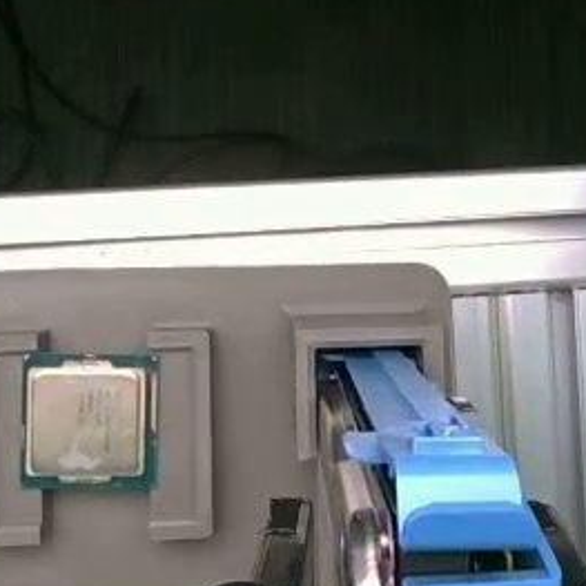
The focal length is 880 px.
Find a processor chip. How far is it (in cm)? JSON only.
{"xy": [85, 399], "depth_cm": 24.4}
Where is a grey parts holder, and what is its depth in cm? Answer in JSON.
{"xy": [235, 337], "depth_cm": 25.9}
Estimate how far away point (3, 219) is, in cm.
26.4
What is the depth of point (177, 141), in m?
1.092
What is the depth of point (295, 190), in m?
0.271
